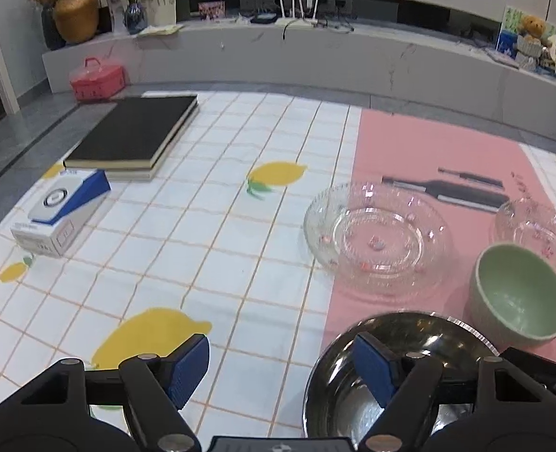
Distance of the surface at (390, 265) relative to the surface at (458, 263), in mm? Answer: Best guess: 73 mm.
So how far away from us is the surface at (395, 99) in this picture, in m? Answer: Its depth is about 1.539 m.
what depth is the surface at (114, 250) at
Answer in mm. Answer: About 328 mm.
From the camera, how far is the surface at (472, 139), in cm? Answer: 49.2 cm.
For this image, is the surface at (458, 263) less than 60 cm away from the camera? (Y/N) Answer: Y
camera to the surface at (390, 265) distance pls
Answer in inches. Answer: About 12.1 in.
